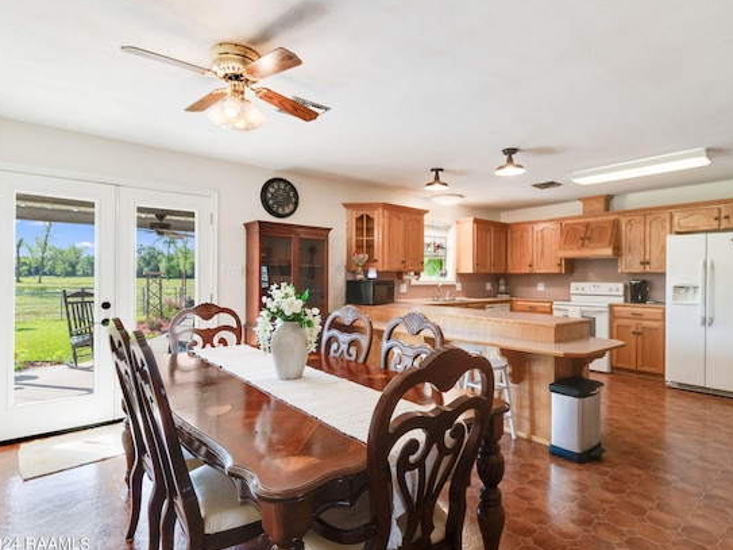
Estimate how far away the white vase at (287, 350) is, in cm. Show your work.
Edge pixels: (289, 321), (289, 380)
True size ~ 28.8 cm
Apparent size = 380 - 321 = 59 px
Focal length ~ 420 px
Distance = focal length * true size / apparent size = 420 * 28.8 / 59 = 205.0 cm
